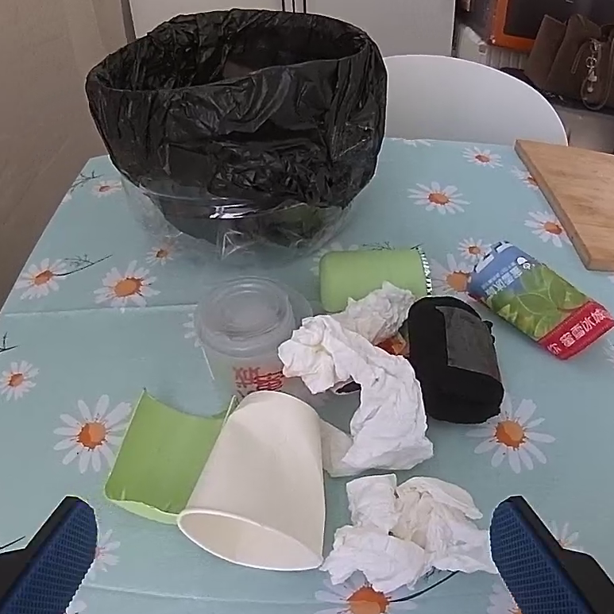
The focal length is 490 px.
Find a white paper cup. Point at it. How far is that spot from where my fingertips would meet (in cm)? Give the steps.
Where the fingertips would meet: pixel (290, 491), depth: about 13.1 cm
White paper cup: pixel (254, 508), depth: about 24.0 cm
Ahead = object depth - fingertip depth = 24.0 - 13.1 = 10.9 cm
Right of the fingertips: about -1.8 cm
Down from the fingertips: about 3.8 cm
Total distance = sqrt(ahead^2 + right^2 + down^2) = sqrt(10.9^2 + (-1.8)^2 + 3.8^2) = 11.7 cm
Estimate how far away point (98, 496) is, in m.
0.309
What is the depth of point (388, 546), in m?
0.247
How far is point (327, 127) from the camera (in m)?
0.323
